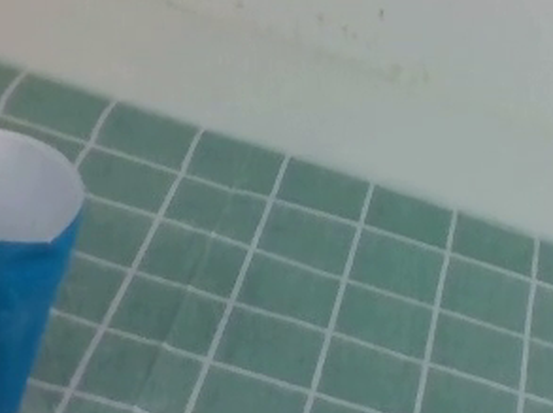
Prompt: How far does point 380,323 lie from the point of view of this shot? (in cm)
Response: 54.2cm

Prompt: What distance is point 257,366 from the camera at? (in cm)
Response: 50.3cm

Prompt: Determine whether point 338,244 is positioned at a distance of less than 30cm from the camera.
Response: no

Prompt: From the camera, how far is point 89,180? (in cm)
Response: 57.4cm

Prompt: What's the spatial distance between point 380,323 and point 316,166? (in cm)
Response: 11.5cm

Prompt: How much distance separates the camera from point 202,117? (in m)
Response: 0.627m

